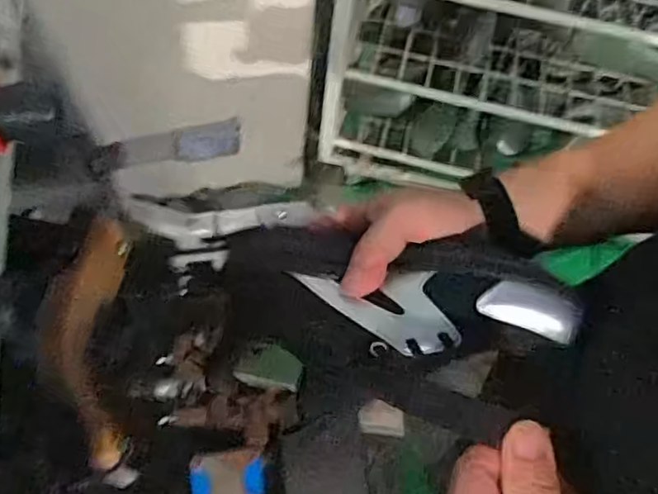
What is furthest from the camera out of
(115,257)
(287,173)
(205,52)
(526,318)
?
(287,173)

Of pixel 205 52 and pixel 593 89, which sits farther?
pixel 593 89

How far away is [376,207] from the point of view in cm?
45.5

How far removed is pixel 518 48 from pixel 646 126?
1024 millimetres

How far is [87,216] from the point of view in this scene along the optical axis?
0.522m

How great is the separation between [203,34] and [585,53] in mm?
772

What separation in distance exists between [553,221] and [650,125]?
88 mm

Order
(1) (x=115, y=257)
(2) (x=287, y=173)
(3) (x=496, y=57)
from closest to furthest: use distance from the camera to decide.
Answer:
(1) (x=115, y=257), (3) (x=496, y=57), (2) (x=287, y=173)

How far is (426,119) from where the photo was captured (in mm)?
1499

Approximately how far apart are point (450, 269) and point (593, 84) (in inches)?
44.63

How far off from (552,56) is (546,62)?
0.019 meters

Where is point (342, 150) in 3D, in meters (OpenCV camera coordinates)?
(0.029, -0.218, 1.440)

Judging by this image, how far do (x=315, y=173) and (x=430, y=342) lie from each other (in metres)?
1.232

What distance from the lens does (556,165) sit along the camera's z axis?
0.441 meters

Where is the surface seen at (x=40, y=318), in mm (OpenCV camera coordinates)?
(-230, 57, 495)

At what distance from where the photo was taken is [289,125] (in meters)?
1.409

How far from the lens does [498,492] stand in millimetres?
315

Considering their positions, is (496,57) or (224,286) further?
(496,57)

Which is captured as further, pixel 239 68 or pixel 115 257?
pixel 239 68

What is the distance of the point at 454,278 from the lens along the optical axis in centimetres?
40.5

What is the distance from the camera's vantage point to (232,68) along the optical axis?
1.179 meters

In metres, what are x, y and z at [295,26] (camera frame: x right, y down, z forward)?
(-0.059, -0.385, 1.104)

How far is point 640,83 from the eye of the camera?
1336 millimetres
